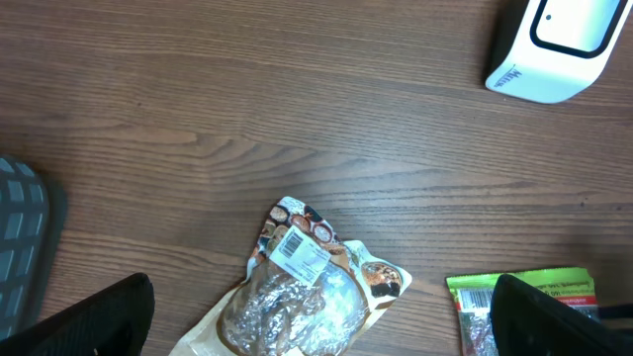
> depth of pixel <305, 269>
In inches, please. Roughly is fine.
12 in
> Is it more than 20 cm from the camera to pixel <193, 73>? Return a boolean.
true
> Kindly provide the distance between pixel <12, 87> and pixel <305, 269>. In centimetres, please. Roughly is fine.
38 cm
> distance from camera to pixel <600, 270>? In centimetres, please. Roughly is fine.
34 cm
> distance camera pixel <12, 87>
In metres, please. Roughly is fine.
0.35 m
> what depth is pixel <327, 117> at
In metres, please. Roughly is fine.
0.35 m
